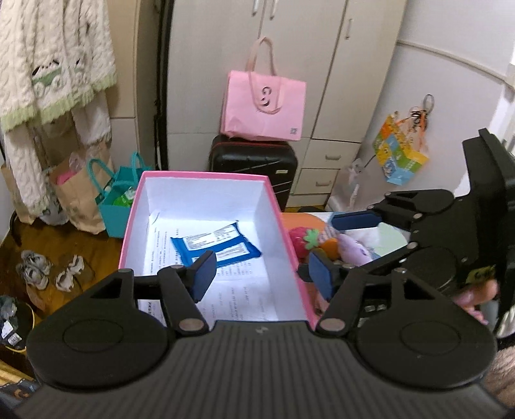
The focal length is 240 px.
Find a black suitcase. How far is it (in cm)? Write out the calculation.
Location: (235, 154)
Edge pixels: (210, 153), (293, 179)
Span in pixels = √((293 − 210)² + (179 − 153)²) = 87 px
Physical span ≈ 36.2 cm
Distance = focal length × physical span / span in pixels = 240 × 36.2 / 87 = 99.9 cm
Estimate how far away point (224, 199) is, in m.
0.413
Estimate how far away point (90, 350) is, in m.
0.041
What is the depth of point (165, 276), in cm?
9.1
